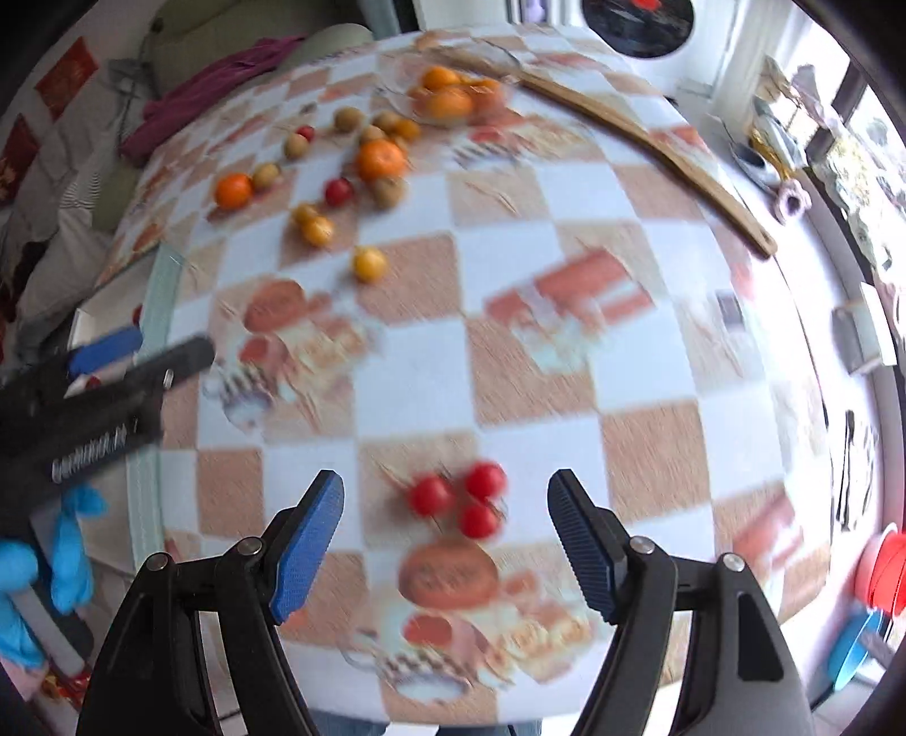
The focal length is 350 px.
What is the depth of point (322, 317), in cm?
21.1
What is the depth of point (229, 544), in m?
0.184
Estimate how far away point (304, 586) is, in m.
0.074
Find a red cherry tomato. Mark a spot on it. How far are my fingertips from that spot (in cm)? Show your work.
Where the fingertips would meet: pixel (447, 482), depth ≈ 12.9 cm
Red cherry tomato: pixel (486, 481), depth ≈ 15.8 cm
Ahead = object depth − fingertip depth = 15.8 − 12.9 = 2.9 cm
Right of the fingertips ≈ 1.8 cm
Down from the fingertips ≈ 0.8 cm
Total distance = √(ahead² + right² + down²) = √(2.9² + 1.8² + 0.8²) = 3.5 cm
